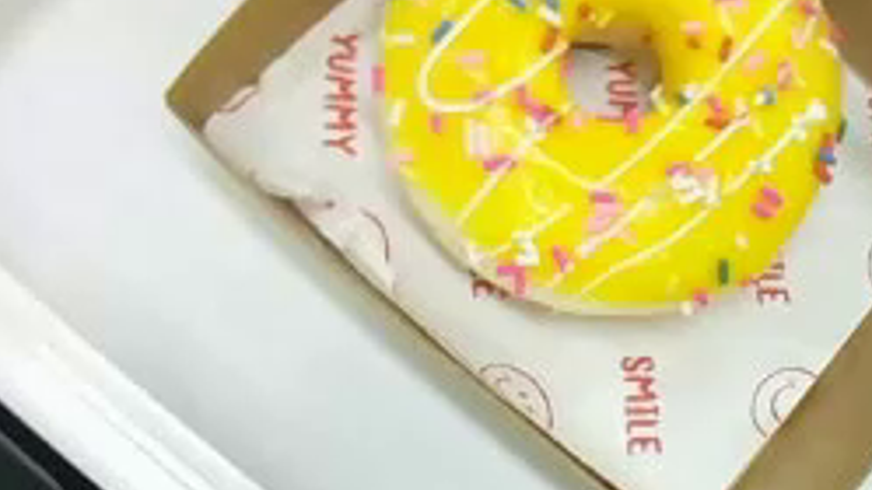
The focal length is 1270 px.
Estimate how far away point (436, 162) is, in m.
0.23
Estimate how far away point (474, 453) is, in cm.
24.9
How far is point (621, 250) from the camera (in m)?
0.23
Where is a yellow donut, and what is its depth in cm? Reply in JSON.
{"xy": [653, 208], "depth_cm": 22.8}
